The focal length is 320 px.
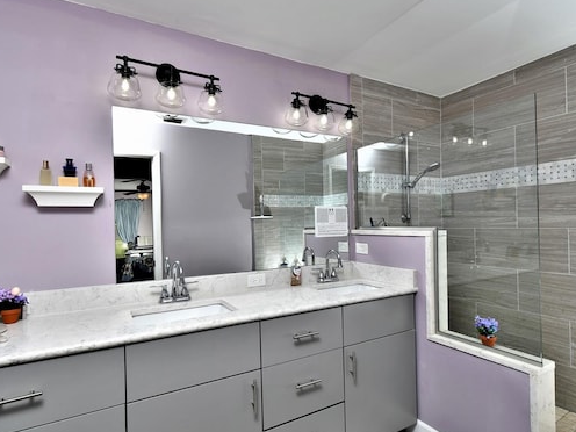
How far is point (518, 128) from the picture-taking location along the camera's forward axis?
174 cm

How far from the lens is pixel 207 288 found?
77.1 inches

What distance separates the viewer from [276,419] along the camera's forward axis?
151 cm

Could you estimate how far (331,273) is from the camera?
239cm

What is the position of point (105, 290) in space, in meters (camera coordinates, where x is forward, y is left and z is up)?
(1.69, 0.98, -0.40)

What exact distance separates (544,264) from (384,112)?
1.69 m

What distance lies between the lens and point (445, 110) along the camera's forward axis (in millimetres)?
3190

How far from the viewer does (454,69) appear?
2.64 metres

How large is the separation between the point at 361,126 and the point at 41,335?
2445 mm

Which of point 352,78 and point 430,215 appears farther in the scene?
point 352,78

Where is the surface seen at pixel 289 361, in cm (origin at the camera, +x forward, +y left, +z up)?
(157, -1, -72)

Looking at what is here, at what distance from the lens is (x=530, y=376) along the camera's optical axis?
1.47m

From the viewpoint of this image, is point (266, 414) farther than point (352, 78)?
No

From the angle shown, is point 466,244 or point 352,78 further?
point 352,78

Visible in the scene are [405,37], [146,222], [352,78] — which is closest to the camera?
[146,222]

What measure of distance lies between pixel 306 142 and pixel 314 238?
735 mm

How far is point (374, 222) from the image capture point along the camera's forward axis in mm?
2538

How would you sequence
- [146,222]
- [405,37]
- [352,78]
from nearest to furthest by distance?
[146,222] → [405,37] → [352,78]

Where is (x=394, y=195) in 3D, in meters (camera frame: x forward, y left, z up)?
(2.54, -0.84, 0.16)

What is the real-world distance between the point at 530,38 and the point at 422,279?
5.87 feet

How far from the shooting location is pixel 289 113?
2319 mm

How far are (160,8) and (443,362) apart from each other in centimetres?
257

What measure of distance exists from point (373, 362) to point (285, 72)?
202cm
